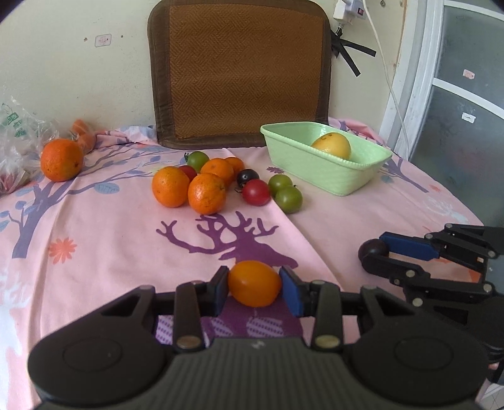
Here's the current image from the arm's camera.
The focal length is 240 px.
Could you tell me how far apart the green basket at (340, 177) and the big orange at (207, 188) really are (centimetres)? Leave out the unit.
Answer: 15.6
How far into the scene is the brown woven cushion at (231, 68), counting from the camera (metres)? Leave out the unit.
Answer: 0.390
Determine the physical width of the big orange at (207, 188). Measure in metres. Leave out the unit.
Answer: 0.035
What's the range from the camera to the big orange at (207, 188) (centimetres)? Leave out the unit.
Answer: 20.6
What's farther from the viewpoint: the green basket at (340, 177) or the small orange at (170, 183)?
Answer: green basket
